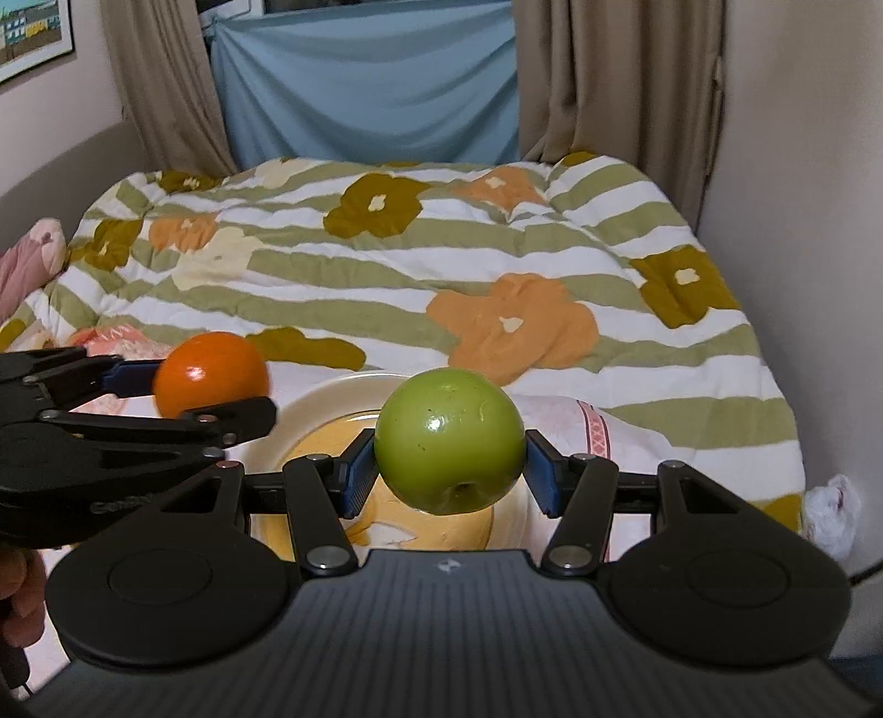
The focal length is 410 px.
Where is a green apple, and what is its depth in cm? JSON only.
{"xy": [448, 434], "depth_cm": 11.6}
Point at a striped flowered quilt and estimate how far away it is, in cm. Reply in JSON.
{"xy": [562, 280], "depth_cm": 71.1}
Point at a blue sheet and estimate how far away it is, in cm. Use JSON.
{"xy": [415, 80], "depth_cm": 120.5}
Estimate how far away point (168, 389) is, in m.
0.151
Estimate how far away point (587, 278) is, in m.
0.694
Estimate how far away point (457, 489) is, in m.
0.120
